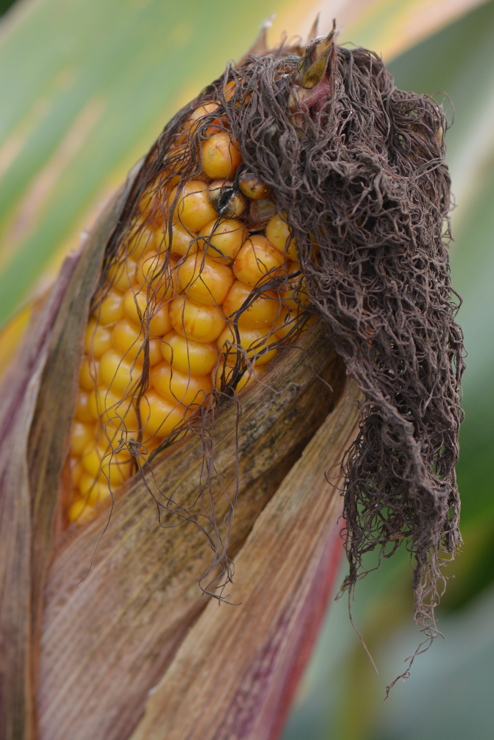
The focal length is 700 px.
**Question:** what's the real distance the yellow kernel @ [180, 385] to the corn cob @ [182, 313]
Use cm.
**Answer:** about 1.1 centimeters

